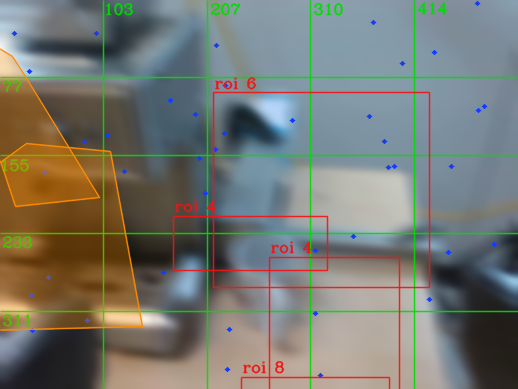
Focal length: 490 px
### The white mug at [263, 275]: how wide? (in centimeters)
It measures about 7.9 cm.

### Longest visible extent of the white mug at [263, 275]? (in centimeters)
About 12.9 cm, I think.

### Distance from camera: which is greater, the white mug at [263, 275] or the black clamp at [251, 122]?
That's the black clamp.

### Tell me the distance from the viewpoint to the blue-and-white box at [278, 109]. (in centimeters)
It's 99.2 cm away.

